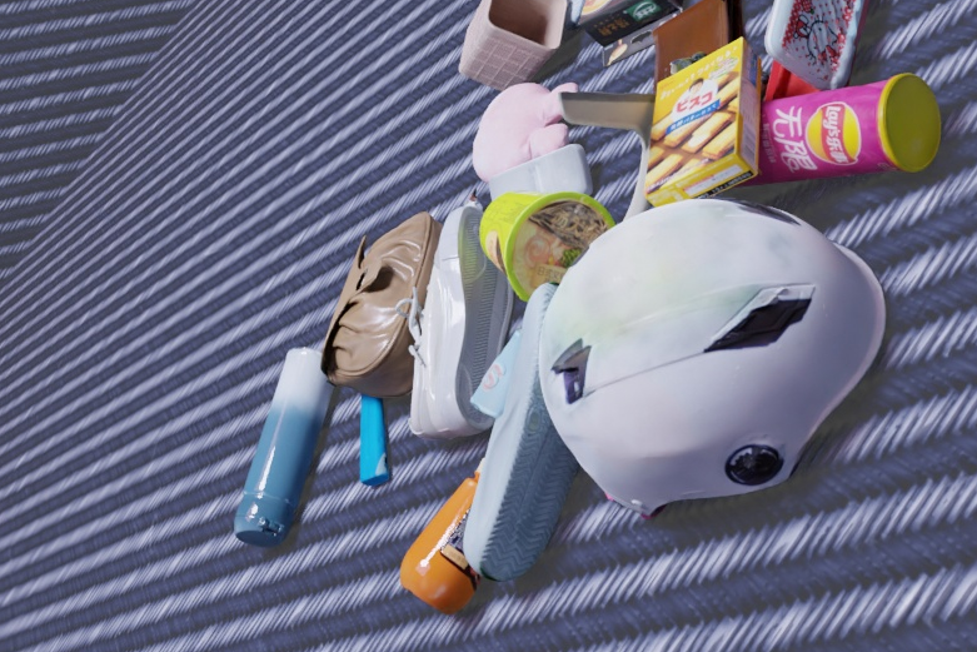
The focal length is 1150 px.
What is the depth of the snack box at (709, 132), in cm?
91.0
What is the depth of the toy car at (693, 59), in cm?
101.8
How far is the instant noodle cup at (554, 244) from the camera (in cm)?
108.2
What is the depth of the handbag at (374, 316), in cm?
123.2
